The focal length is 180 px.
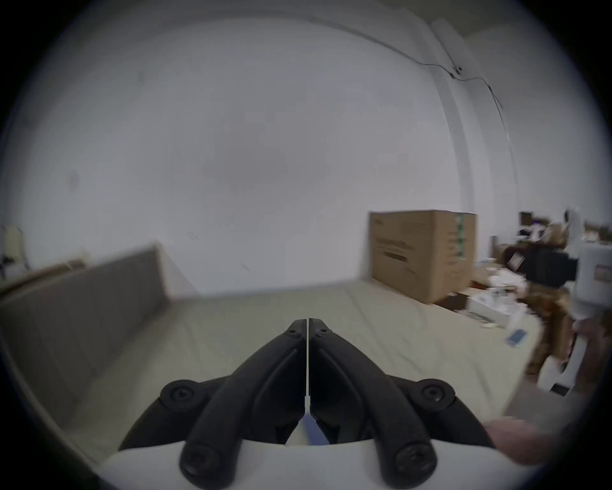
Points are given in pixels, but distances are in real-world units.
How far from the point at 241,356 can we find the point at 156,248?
0.902m

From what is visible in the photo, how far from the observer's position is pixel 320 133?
1.135 m

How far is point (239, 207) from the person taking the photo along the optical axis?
1078 mm

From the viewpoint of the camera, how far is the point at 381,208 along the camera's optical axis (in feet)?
4.391

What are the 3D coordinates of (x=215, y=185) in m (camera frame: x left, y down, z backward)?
(0.575, -0.381, -1.016)

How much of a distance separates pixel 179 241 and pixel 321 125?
1.266 meters

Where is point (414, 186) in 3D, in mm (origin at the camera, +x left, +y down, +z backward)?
(-977, -539, -1396)

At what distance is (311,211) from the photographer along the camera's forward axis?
1.200m

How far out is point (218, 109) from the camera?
0.924 m

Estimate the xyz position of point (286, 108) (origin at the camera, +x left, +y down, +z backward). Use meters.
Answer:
(0.141, -0.973, -1.044)

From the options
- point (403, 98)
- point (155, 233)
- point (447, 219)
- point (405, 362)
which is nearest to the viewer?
point (405, 362)

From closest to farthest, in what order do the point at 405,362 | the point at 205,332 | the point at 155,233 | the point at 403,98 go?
the point at 405,362 → the point at 205,332 → the point at 155,233 → the point at 403,98

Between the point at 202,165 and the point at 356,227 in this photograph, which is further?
the point at 356,227

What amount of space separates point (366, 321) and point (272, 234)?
0.761m

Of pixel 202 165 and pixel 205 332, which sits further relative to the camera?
pixel 202 165

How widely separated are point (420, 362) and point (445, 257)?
61.0 cm

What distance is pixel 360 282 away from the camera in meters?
1.236

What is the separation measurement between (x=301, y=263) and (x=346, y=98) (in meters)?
1.364

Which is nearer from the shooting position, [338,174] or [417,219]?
[417,219]

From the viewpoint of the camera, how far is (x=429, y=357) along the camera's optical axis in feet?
1.409

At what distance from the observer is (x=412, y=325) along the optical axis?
0.638 meters

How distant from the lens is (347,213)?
49.91 inches

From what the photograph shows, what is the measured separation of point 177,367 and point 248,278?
761mm
